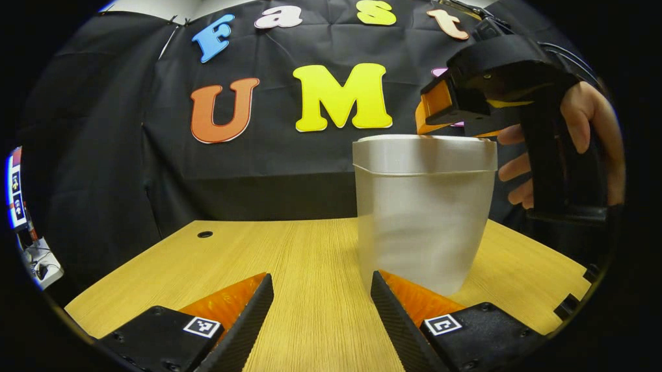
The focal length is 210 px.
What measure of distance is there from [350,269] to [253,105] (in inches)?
25.84

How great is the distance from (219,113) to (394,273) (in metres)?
0.758

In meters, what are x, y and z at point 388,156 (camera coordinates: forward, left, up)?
(0.209, -0.060, 0.036)

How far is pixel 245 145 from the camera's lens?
2.154 ft

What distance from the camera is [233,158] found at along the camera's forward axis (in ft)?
2.148

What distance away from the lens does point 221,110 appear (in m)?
0.633

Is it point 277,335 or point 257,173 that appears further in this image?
point 257,173

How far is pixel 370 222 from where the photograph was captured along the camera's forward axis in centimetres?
25.7

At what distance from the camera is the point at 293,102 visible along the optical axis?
661mm

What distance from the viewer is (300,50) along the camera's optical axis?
634 mm

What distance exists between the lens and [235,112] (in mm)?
642

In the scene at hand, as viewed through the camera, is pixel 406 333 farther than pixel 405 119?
No

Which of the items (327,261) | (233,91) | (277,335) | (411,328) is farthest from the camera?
(233,91)

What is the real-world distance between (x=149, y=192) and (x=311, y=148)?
0.678 m

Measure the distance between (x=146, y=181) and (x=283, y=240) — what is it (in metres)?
0.631

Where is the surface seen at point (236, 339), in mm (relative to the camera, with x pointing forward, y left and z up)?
(62, 43, -79)

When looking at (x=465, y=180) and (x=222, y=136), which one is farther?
(x=222, y=136)

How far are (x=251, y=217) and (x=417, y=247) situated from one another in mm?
603

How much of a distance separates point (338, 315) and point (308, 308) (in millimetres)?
49

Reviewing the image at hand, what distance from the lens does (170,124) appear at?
59.5 centimetres

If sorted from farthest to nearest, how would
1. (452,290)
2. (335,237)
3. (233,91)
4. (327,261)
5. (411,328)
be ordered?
(233,91)
(335,237)
(327,261)
(452,290)
(411,328)

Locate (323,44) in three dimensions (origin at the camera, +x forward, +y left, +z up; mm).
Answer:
(630, 24, 625)

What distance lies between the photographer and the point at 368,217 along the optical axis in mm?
270
